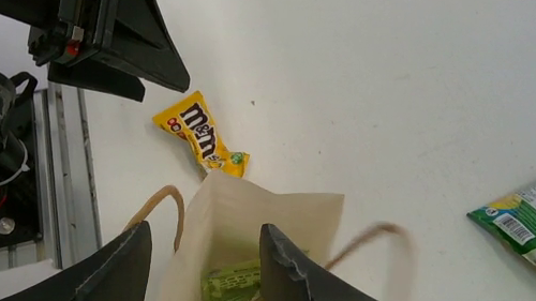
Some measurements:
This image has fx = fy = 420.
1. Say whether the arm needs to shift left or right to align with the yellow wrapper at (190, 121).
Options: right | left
left
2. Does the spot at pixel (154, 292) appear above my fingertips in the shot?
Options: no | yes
no
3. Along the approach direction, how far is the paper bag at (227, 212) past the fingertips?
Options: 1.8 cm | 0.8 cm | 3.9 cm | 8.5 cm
8.5 cm
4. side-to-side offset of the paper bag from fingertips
0.9 cm right
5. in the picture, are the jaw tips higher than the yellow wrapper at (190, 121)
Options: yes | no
no
